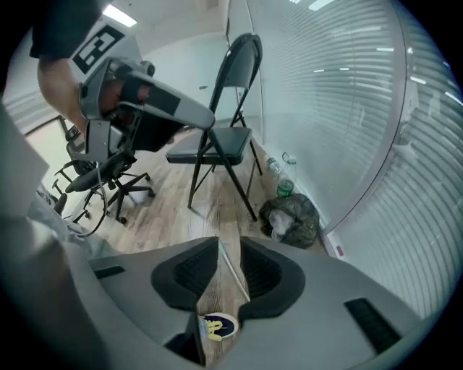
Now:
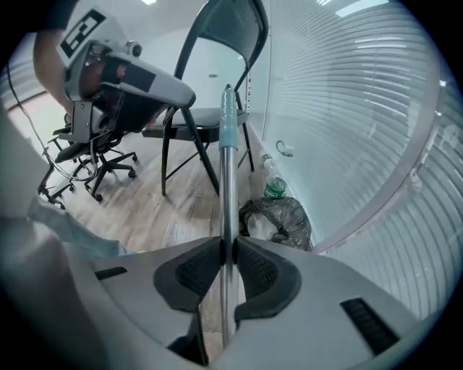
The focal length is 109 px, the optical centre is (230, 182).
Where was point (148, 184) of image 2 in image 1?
[170, 200]
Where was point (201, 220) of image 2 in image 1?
[229, 223]
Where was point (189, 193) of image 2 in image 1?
[212, 203]
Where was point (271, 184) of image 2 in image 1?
[281, 185]
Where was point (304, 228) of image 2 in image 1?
[313, 216]
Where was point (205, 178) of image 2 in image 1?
[222, 188]
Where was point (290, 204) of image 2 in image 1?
[299, 199]
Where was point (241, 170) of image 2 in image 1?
[253, 177]
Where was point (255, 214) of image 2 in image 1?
[274, 210]
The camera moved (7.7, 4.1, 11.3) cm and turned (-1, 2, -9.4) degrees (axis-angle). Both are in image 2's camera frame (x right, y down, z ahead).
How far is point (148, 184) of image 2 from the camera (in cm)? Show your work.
Same point in image 1: (170, 200)
Lens distortion: too large to triangulate
Depth ≈ 72.0 cm
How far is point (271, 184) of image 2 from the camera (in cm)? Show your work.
Same point in image 1: (281, 185)
Lens distortion: small
Corrected for the turn = (281, 185) rotated by (1, -2, 9.4) degrees = (275, 191)
Parallax in y = 191 - 184 = 7 px, too small to triangulate
Depth ≈ 46.7 cm
